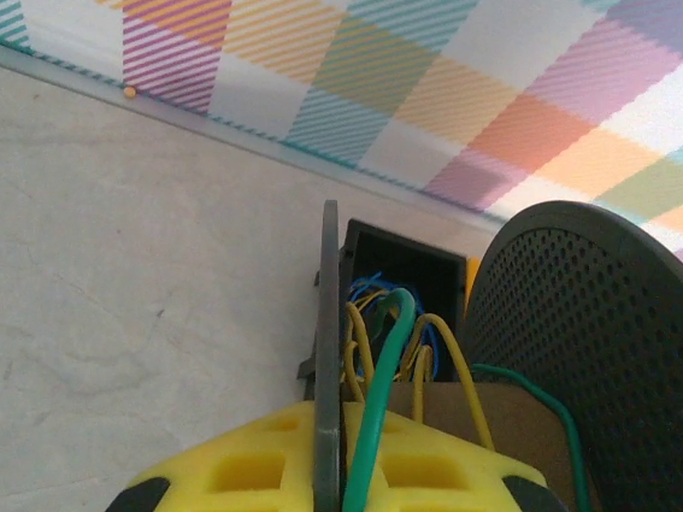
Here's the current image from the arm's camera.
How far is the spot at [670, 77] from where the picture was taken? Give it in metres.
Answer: approximately 0.396 metres
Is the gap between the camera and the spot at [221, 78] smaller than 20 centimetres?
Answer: no
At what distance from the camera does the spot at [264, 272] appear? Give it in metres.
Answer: approximately 0.448 metres
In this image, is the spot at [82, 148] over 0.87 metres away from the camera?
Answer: no
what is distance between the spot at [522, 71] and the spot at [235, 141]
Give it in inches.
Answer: approximately 11.3 inches
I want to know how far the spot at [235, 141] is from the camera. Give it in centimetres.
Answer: approximately 50.2 centimetres
